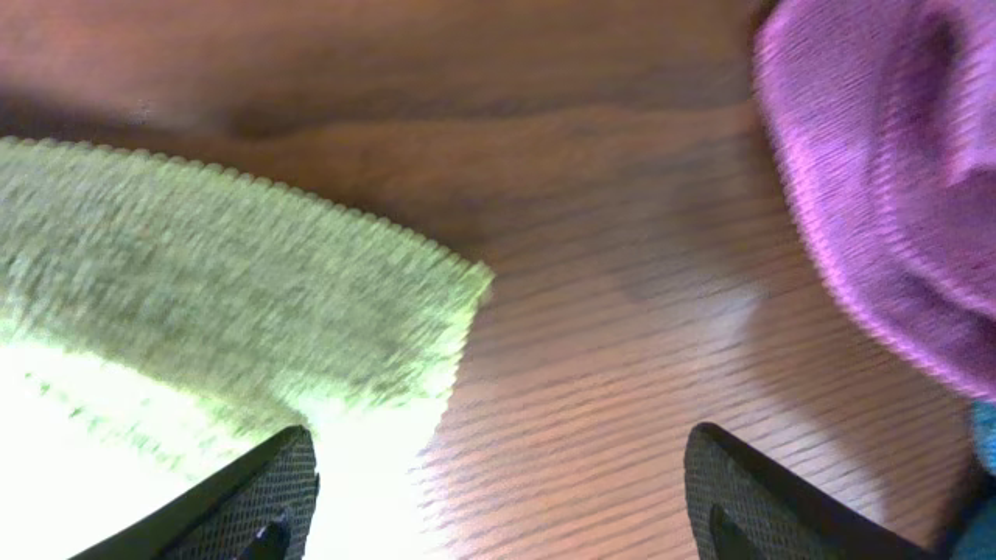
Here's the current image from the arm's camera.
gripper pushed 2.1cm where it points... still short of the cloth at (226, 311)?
nope
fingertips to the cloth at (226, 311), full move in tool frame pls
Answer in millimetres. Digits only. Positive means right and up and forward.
-49, 27, 9
